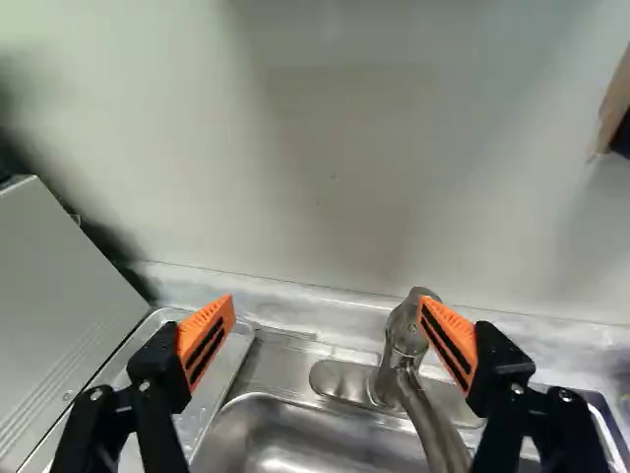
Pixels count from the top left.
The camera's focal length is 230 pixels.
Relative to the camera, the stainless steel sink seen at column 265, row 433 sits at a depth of 43 centimetres.
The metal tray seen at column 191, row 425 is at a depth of 34 centimetres.
